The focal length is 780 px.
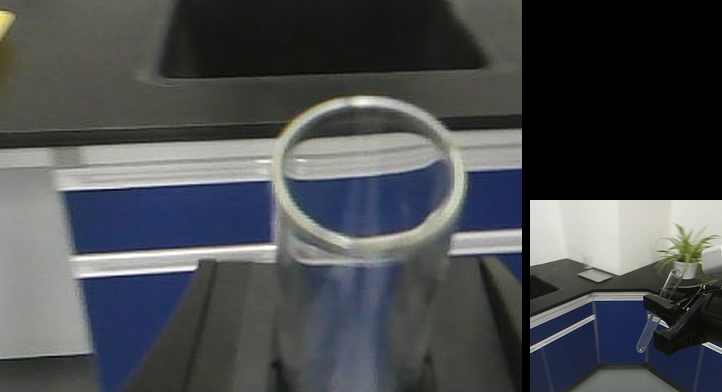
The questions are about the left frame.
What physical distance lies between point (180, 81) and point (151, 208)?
0.599 ft

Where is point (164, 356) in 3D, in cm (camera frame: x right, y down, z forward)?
(-1.2, 2.0, 10.2)

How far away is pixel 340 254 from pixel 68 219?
40.33 inches

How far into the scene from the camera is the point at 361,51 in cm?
147.2

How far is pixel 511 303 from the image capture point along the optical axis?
103 mm

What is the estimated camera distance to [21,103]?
106.1 cm

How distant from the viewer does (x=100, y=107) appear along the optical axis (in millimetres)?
1041

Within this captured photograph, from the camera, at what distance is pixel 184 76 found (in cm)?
131.2

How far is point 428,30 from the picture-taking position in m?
1.429

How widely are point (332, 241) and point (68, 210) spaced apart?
1014mm

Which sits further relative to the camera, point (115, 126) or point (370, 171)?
point (115, 126)

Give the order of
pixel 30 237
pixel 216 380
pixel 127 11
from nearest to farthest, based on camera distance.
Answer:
1. pixel 216 380
2. pixel 127 11
3. pixel 30 237

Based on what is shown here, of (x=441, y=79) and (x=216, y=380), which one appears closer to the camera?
(x=216, y=380)

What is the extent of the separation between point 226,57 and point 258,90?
431 mm

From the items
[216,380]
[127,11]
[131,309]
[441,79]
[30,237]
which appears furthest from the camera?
[30,237]

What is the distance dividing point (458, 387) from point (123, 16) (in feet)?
4.202

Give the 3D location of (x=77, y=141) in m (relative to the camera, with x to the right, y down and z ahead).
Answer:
(-0.228, -0.071, 1.003)

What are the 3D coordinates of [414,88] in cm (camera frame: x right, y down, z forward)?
(21.3, -14.8, 105.6)

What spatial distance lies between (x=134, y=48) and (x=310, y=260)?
1.155 metres

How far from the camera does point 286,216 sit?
9.4 centimetres

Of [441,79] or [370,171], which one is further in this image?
[441,79]

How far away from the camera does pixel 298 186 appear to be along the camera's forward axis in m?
0.103

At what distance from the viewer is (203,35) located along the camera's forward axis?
1456 mm
